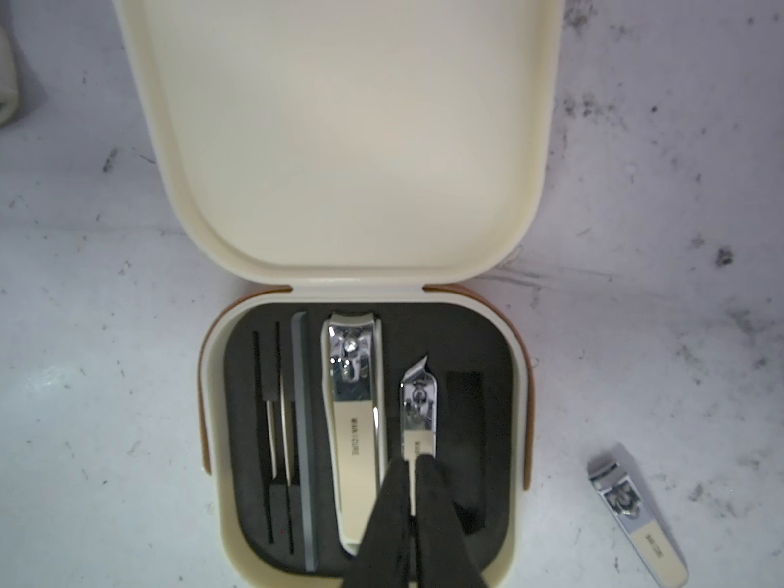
Input: If a plan requires the small cream-handled clipper at pixel (x=612, y=480) to be left of the gripper in the camera view, is that requirement met?
Output: No
Input: If the small cream-handled clipper at pixel (x=612, y=480) tows the large cream-handled clipper at pixel (x=351, y=337) behind it, which way is the pair heading in the image, left or right?
Output: Right
